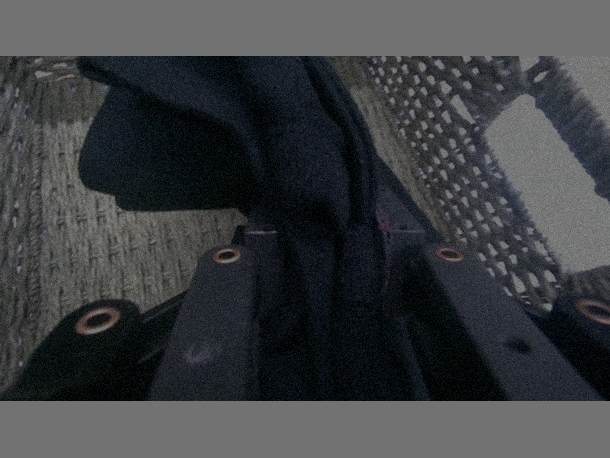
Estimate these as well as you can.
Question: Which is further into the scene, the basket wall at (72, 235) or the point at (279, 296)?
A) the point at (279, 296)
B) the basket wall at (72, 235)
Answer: B) the basket wall at (72, 235)

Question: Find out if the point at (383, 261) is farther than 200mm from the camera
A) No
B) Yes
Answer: A) No

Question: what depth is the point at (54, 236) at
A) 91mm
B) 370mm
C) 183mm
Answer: C) 183mm

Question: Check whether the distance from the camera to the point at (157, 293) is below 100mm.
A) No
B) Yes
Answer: A) No

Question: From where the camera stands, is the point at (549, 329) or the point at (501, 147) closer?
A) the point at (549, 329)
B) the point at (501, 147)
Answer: A) the point at (549, 329)

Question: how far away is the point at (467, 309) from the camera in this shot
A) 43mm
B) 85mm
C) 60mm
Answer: C) 60mm

